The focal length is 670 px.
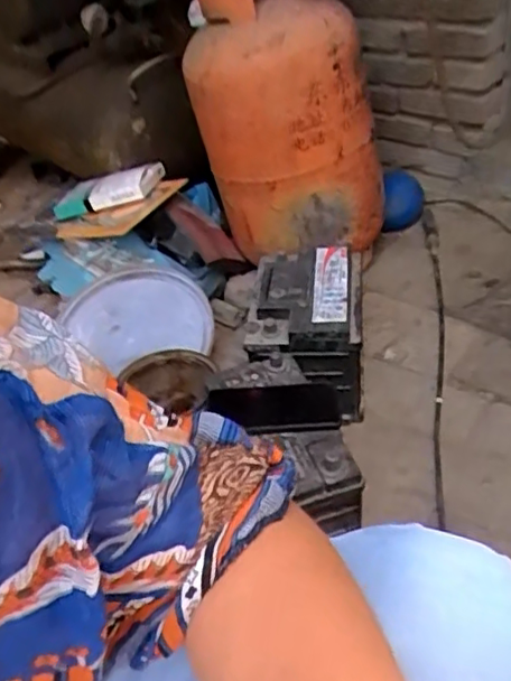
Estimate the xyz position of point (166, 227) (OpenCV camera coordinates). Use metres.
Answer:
(-0.173, -0.219, 1.305)

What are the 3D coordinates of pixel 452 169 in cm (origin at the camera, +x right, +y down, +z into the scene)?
(44.5, -38.6, 151.4)

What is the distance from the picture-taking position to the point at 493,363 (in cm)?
110.8

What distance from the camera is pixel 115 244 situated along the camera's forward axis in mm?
1278

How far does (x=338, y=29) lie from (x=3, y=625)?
119.0cm

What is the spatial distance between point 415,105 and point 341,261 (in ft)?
2.106

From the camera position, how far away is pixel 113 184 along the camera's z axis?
4.302 ft

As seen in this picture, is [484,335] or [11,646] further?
[484,335]

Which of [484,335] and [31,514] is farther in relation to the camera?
[484,335]

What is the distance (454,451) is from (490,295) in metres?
0.391

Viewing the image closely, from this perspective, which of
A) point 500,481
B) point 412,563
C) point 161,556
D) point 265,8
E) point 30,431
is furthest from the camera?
point 265,8

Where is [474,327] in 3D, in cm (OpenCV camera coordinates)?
(38.9, -2.3, 118.7)

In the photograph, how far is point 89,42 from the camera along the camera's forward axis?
1.449 meters

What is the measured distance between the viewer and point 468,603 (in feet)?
0.990

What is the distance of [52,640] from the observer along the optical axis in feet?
0.786

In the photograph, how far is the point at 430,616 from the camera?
297mm

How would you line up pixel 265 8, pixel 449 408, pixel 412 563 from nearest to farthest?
1. pixel 412 563
2. pixel 449 408
3. pixel 265 8

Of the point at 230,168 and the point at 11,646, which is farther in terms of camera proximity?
the point at 230,168

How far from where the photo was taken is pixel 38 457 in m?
0.213

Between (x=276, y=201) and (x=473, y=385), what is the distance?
18.63 inches

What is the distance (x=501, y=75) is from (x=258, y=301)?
0.749 metres

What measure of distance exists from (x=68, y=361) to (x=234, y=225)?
117.0 cm

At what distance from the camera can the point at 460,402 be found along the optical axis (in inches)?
42.23
